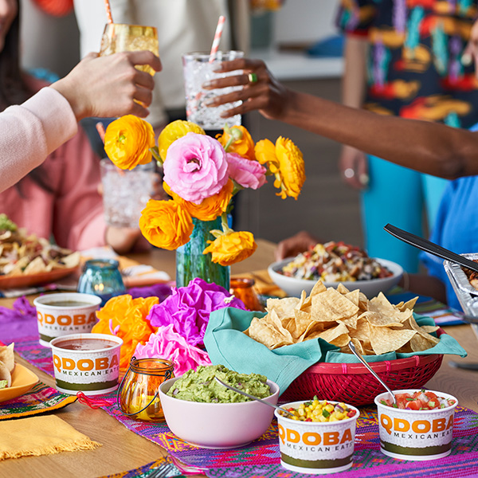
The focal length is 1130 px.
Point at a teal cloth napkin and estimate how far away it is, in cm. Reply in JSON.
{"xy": [287, 355], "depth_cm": 148.2}
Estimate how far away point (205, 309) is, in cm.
163.5
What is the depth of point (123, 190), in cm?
226.8
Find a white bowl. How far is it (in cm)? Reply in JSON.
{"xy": [353, 284], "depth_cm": 196.3}
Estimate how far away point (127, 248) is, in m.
2.564
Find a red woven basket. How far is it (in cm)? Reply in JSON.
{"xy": [362, 380], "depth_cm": 148.0}
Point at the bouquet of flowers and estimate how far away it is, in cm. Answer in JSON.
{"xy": [203, 178], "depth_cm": 160.5}
